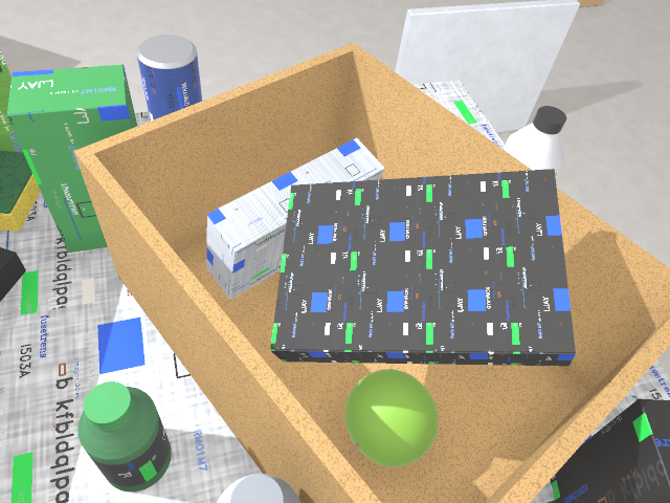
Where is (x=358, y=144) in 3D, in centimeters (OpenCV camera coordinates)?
(2.1, -9.8, 50.6)

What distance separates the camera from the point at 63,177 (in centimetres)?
51.0

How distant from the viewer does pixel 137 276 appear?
485 millimetres

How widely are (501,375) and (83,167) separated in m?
0.421

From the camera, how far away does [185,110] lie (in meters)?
0.487

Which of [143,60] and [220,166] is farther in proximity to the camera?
[143,60]

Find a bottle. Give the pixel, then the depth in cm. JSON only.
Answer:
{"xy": [125, 436], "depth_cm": 38.5}

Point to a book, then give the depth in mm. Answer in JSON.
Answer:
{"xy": [425, 272], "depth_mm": 378}

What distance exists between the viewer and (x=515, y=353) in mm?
342

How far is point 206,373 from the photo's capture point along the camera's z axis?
1.475ft

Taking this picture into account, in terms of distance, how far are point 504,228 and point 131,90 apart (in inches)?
80.06

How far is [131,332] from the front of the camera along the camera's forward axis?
536 millimetres

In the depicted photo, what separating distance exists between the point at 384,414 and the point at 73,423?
10.55 inches

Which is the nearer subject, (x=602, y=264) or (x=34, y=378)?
(x=602, y=264)

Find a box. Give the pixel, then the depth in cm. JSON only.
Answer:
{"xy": [64, 127], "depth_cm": 47.0}

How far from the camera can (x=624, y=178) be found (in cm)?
205.7

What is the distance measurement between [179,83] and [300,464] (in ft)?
1.490

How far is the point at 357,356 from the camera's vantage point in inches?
14.79

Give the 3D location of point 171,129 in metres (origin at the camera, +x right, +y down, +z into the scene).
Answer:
(-0.141, -0.105, 0.480)

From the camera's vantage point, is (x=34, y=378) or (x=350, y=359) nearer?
(x=350, y=359)
